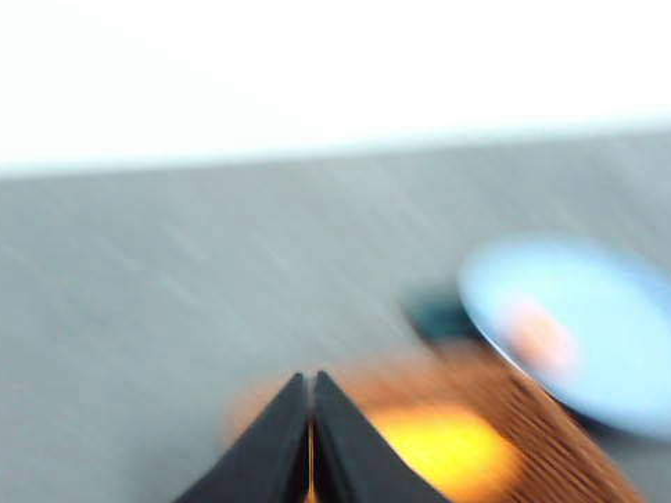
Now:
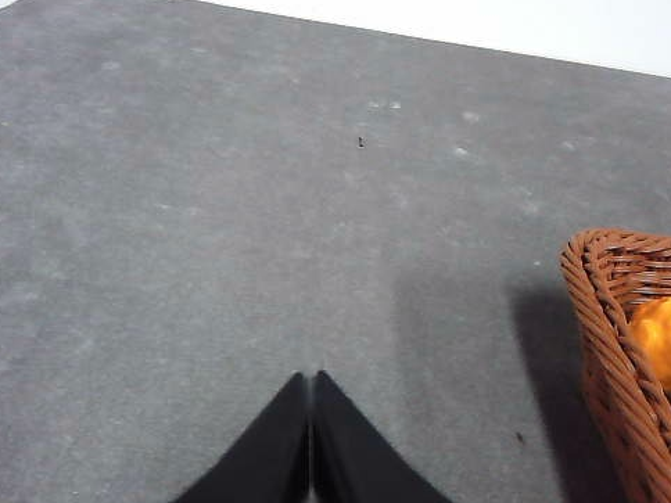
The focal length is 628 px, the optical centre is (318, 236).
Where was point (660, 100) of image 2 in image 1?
[351, 172]
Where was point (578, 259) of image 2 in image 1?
hidden
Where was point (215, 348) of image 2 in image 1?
out of view
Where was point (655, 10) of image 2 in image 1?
[329, 96]
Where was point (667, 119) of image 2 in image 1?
[356, 193]
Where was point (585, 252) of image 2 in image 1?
hidden
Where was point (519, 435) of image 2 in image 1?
out of view
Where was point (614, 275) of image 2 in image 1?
hidden
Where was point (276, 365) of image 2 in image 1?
out of view
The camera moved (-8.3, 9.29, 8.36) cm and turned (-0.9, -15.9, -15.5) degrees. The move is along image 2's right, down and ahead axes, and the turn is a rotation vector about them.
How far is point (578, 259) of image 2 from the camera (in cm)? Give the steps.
Match in image 1: hidden, so can't triangulate
Depth by eye ≈ 26.9 cm
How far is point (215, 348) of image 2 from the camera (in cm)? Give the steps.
Match in image 1: out of view, so can't triangulate
Depth by eye ≈ 28.7 cm
